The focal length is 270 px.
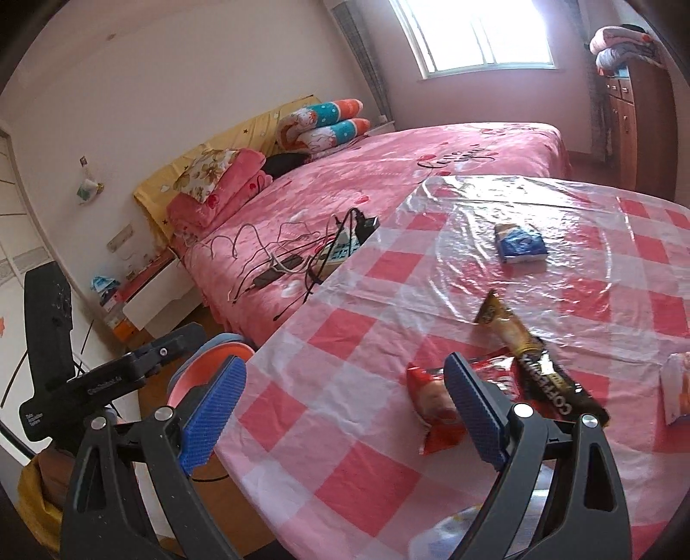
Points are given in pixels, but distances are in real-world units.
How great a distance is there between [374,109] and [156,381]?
3.285 m

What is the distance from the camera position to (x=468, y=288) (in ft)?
0.821

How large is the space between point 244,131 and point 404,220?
2104 millimetres

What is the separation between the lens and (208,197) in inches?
53.44

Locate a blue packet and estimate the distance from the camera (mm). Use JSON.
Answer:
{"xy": [520, 244], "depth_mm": 246}

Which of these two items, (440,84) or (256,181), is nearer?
(256,181)

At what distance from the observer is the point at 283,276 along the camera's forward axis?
62.4 centimetres

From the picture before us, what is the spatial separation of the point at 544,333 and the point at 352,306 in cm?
20.1

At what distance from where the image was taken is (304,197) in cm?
114.1

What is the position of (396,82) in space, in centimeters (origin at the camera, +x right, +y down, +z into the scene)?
(54.1, -222.2, 225.7)

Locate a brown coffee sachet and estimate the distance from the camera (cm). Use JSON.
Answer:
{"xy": [531, 358], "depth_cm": 14.5}

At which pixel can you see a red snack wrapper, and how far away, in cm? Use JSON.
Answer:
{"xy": [431, 401], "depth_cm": 15.6}

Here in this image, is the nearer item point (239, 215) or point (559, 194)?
point (559, 194)

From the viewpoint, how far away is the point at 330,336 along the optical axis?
0.271 metres

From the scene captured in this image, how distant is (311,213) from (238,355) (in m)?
0.624

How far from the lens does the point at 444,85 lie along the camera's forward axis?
196.8cm

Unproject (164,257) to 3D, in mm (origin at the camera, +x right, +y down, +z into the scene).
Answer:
(-1266, -194, 1523)

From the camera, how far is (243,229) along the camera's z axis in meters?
1.125

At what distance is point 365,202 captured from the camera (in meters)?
0.811
